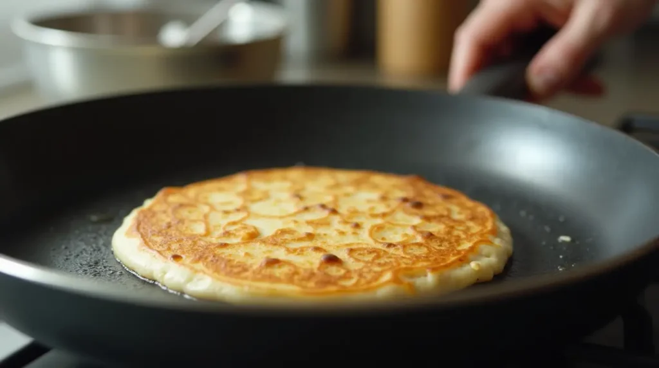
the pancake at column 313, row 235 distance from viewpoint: 0.436 meters
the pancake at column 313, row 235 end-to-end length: 0.150 meters
